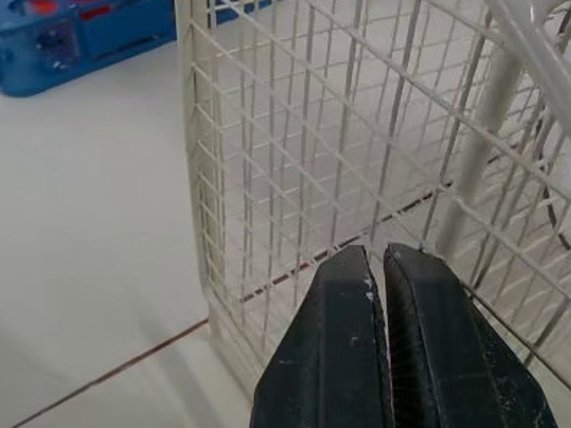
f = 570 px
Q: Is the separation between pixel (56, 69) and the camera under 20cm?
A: nope
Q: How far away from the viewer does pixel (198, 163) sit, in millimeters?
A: about 191mm
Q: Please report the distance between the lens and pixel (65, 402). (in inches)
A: about 8.6in
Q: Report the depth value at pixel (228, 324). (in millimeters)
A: about 235mm
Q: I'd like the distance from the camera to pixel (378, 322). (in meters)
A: about 0.071m
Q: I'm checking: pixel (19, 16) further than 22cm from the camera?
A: yep
